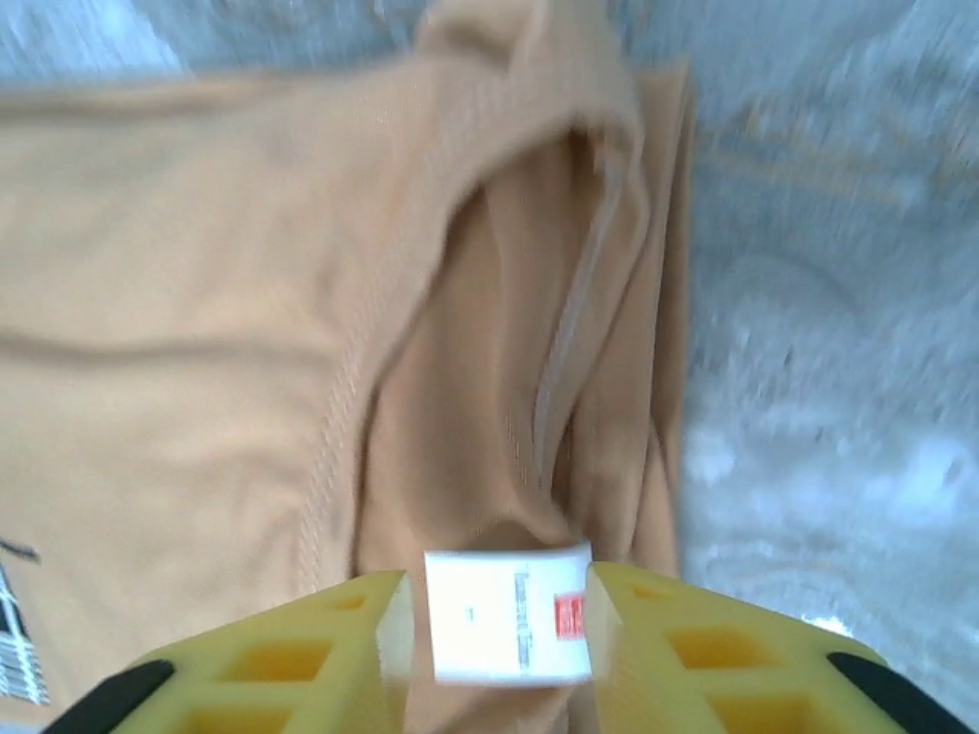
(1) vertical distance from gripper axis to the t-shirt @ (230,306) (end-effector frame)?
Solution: It's 0.029m up.
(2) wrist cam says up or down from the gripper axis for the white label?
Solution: Looks like down.
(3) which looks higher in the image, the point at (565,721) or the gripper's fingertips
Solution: In the image, the gripper's fingertips appear higher than the point at (565,721).
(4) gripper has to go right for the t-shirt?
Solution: Nope
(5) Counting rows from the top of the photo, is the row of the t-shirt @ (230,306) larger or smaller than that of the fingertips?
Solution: The row number is smaller for the t-shirt @ (230,306).
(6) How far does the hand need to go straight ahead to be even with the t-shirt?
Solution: That'd be 0.054m.
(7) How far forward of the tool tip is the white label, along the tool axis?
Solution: About 0.015m, forward only.
